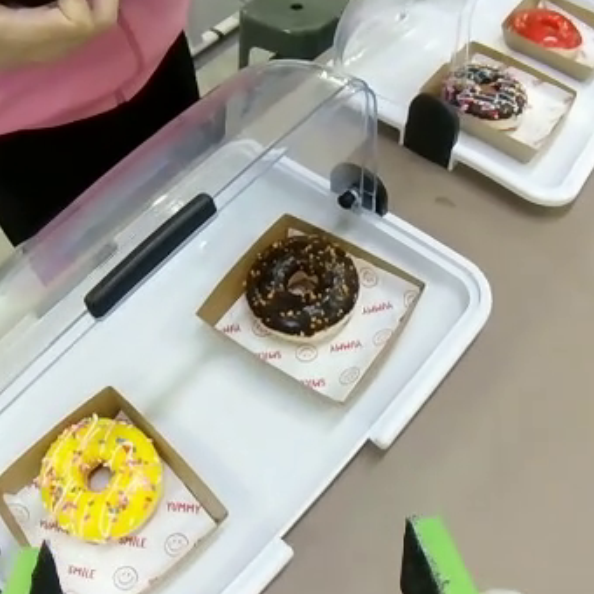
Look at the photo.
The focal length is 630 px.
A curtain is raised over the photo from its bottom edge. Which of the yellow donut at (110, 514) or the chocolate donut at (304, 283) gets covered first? the yellow donut
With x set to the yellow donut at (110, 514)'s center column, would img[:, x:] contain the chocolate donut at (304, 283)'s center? yes
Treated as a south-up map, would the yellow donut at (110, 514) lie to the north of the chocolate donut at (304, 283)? yes
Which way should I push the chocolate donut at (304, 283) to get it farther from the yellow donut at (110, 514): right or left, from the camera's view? right
